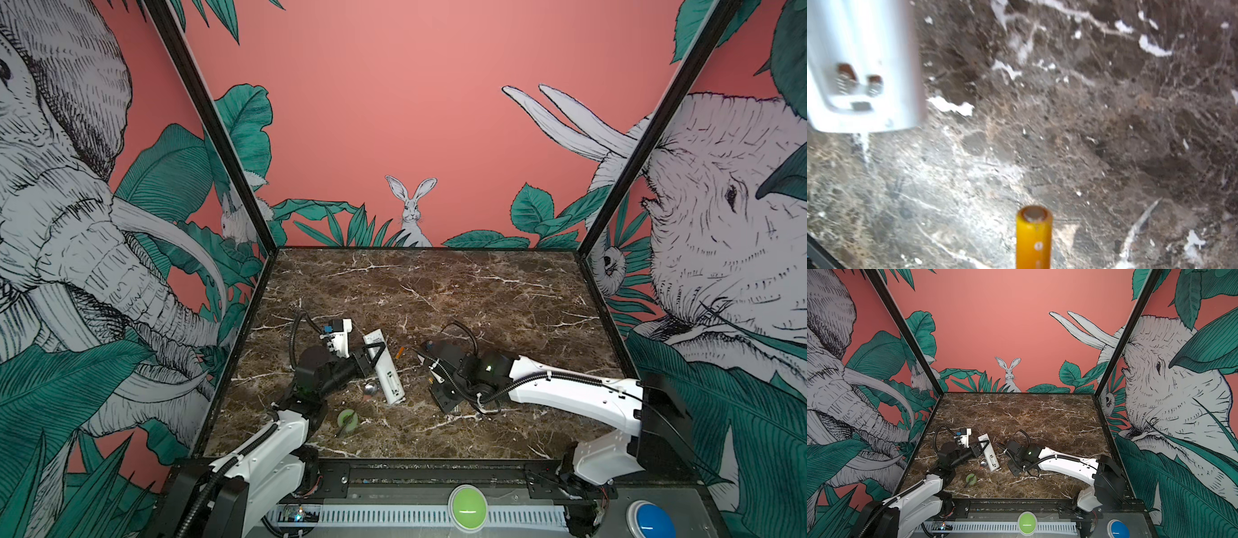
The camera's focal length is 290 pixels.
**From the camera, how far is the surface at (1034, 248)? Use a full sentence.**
From the viewpoint of this photo, the surface at (1034, 248) is 3.0 inches away.

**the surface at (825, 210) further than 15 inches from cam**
No.

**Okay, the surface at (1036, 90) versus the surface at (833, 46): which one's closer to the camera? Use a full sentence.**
Comparing how far the surface at (1036, 90) and the surface at (833, 46) are from the camera, the nearer is the surface at (833, 46).

